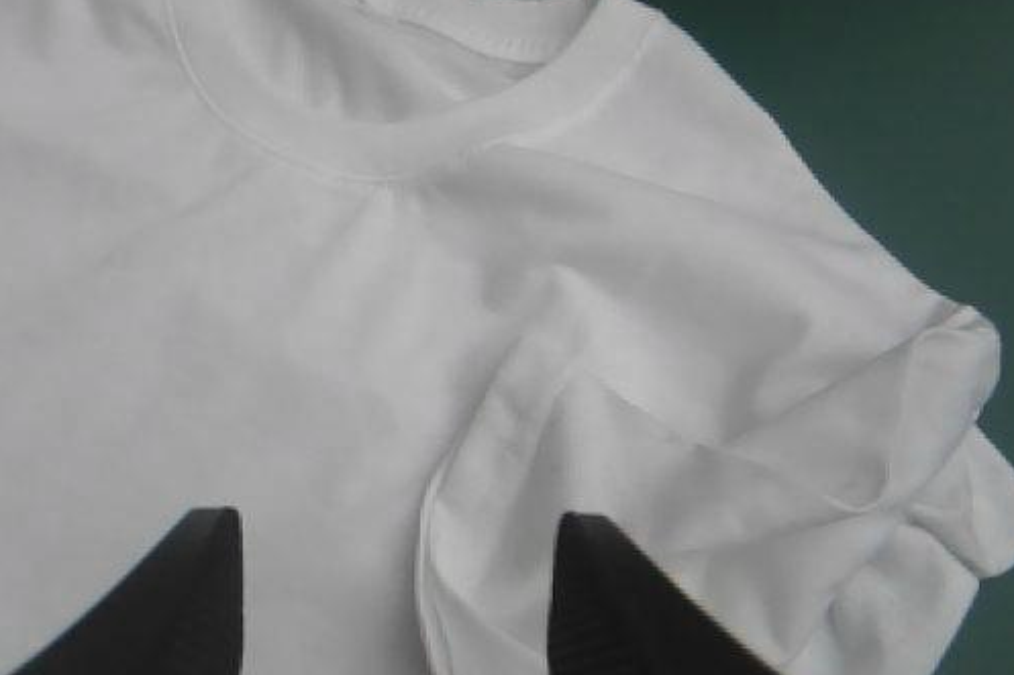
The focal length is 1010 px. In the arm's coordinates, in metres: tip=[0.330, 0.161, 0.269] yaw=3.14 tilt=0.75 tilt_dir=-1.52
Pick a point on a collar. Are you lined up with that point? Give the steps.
Collar: pixel (429, 143)
Where the gripper would land if lowered vertically: (411, 666)
Gap right in the image ≈ 0.005 m
Gap up in the image ≈ 0.169 m
Image right, in the arm's axes = (cos(yaw), sin(yaw)) = (cos(3.14), sin(3.14)) = (-1.000, 0.002)
Image up, in the arm's axes = (-sin(yaw), cos(yaw)) = (-0.002, -1.000)
Move = gap right · image right + gap up · image up = 0.005 · (-1.000, 0.002) + 0.169 · (-0.002, -1.000) = (-0.005, -0.169) m
New position = tip + move = (0.330, 0.161) + (-0.005, -0.169) = (0.325, -0.008) m
Distance to move = √((-0.005)² + (-0.169)²) = 0.169 m
Lined up (within 0.02 m)? 0.169 ≥ 0.02, so no
